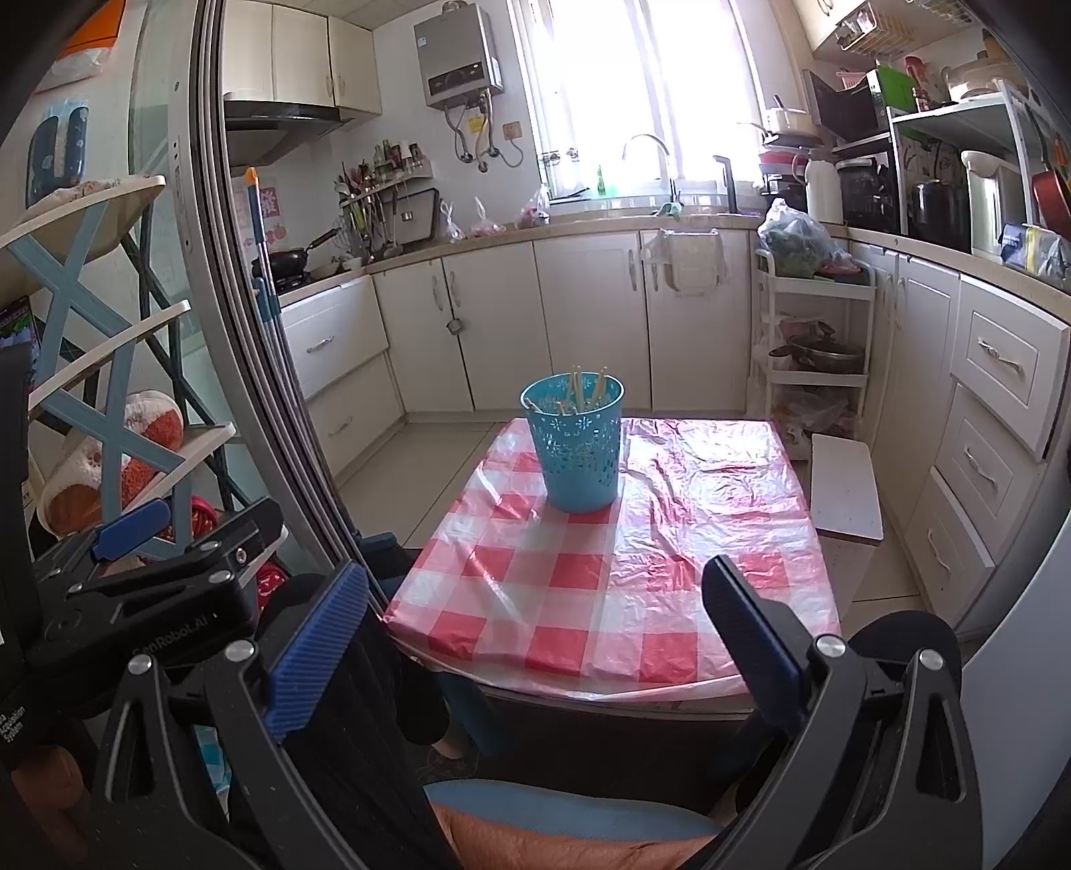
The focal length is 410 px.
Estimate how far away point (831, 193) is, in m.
0.902
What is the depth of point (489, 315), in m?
1.489
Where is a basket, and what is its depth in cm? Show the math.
Position in the image: (578, 448)
Endpoints: (533, 441), (619, 446)
Span in pixels = √((619 - 533)² + (446 - 441)²) = 86 px
Actual span ≈ 10.8 cm
Distance = focal length · actual span / span in pixels = 410 · 10.8 / 86 = 51.5 cm
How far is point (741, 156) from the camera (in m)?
1.321
